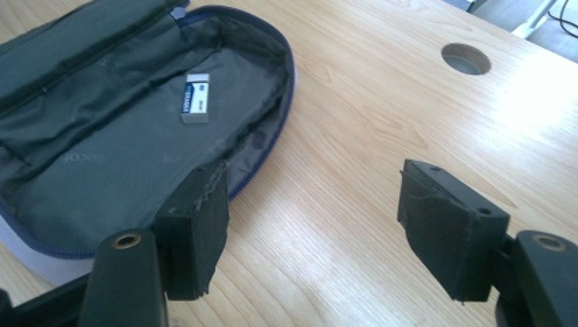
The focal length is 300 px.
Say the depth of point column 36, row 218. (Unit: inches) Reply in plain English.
I'd say 6.7 in.
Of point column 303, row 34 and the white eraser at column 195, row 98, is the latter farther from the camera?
No.
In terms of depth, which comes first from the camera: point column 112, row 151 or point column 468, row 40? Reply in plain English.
It's point column 112, row 151.
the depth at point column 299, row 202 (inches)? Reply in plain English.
Roughly 7.8 in from the viewpoint.
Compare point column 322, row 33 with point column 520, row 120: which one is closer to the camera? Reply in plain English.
Point column 520, row 120.
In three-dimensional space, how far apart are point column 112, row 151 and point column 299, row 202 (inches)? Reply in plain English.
The distance is about 5.2 in.
